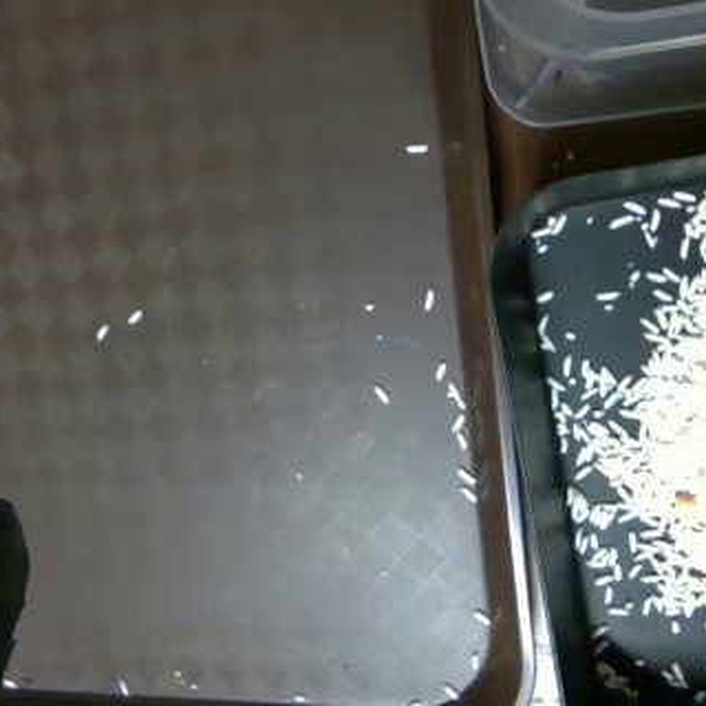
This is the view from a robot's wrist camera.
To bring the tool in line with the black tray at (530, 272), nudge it right.
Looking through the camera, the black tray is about 8.6 in away.
